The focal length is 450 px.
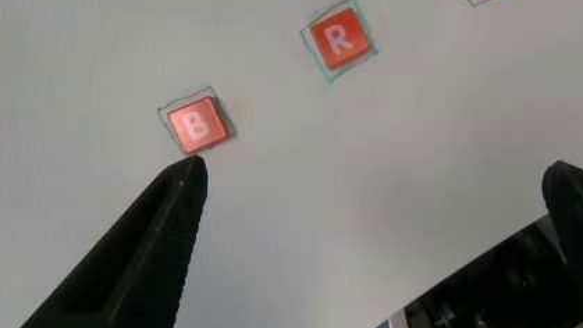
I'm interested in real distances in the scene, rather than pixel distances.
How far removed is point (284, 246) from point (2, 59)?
21.9 centimetres

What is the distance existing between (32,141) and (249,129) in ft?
0.467

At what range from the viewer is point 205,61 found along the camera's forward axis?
0.309m

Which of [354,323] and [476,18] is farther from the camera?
[354,323]

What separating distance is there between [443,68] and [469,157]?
0.216 feet

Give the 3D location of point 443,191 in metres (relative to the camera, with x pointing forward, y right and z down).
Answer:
(0.314, 0.110, 0.020)

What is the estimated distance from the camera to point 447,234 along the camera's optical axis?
31.7 cm

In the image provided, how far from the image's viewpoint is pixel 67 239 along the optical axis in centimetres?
32.0

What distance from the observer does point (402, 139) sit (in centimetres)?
31.2

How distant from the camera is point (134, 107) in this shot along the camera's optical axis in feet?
1.023

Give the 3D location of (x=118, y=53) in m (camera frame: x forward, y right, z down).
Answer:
(0.309, -0.111, -0.071)

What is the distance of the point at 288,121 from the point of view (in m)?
0.312

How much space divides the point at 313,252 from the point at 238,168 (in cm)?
7.9

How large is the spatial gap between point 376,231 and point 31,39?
0.854 ft

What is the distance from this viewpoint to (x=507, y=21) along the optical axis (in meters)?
0.304

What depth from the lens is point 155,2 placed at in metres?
0.306

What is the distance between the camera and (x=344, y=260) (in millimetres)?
320

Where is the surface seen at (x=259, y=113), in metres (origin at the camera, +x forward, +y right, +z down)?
(0.311, -0.020, -0.034)

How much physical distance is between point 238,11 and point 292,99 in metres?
0.066
